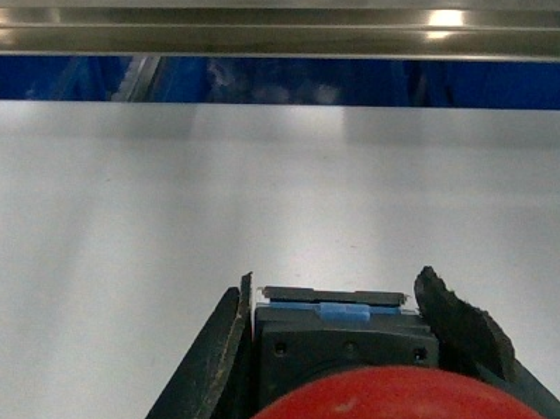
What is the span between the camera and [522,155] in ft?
1.256

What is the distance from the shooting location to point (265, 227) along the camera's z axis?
0.355 meters

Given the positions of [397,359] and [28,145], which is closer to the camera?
[397,359]

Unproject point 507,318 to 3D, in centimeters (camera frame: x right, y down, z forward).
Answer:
(12.5, 6.0, 31.6)

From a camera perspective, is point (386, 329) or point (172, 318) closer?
point (386, 329)

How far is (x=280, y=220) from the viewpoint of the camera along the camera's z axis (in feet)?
1.173

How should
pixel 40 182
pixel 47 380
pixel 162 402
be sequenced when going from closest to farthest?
1. pixel 162 402
2. pixel 47 380
3. pixel 40 182

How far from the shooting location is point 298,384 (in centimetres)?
8.3

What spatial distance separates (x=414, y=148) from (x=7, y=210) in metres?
0.274

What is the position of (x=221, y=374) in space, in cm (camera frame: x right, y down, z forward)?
(-0.8, 2.2, 7.5)

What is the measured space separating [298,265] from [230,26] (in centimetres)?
14.6

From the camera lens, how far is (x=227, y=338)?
80 millimetres

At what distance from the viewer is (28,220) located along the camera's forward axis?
1.195ft

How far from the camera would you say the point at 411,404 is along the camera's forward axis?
6.2cm

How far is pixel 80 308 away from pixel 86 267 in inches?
1.05

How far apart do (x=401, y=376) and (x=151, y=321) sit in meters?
0.273

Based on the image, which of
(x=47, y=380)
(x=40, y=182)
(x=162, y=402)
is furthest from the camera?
(x=40, y=182)

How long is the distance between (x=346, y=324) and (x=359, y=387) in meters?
0.025

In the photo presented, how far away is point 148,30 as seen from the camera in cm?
34.1

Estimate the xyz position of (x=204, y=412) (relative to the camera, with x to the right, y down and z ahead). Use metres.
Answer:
(-0.009, 0.025, 0.070)

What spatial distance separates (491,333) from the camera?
0.254ft

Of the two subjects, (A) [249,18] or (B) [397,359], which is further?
(A) [249,18]

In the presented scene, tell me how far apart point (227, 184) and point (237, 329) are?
0.981 ft
